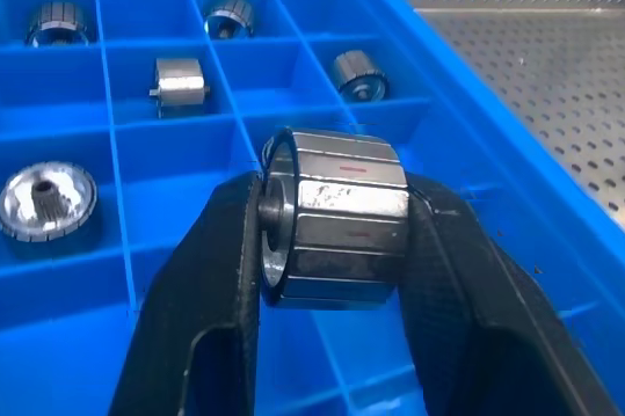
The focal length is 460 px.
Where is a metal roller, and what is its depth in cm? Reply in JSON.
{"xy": [333, 208], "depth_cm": 7.8}
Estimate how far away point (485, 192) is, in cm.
19.1
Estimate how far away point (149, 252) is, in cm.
14.2
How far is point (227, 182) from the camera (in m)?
0.086
